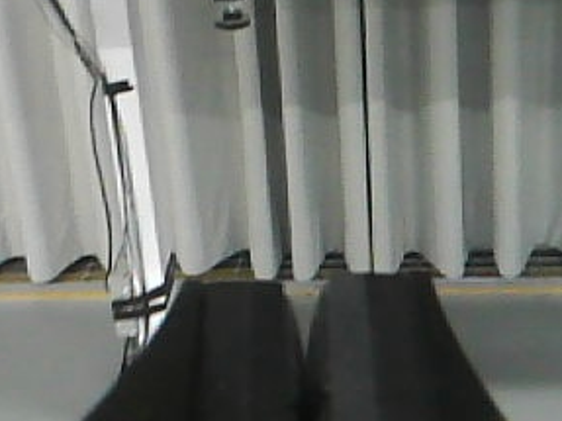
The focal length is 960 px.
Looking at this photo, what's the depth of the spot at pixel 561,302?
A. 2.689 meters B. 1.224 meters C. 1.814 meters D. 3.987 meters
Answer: C
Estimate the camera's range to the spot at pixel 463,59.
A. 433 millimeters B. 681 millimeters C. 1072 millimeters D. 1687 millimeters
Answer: D
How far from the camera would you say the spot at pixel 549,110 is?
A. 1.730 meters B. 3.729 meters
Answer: A
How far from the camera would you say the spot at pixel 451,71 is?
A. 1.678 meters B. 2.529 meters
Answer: A
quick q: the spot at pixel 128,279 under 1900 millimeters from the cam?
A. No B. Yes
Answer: B
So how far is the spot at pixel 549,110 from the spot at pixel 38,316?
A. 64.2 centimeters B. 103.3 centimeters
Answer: B
